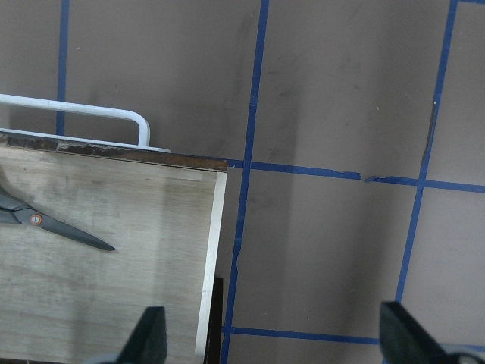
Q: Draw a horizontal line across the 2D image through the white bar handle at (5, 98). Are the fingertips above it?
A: No.
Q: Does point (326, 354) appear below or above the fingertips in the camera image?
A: Point (326, 354) appears below the fingertips in the camera image.
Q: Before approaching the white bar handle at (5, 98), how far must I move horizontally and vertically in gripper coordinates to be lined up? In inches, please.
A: Go 9 inches left and 5 inches up.
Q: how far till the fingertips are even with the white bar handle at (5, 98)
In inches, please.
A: 6 inches along the approach axis.
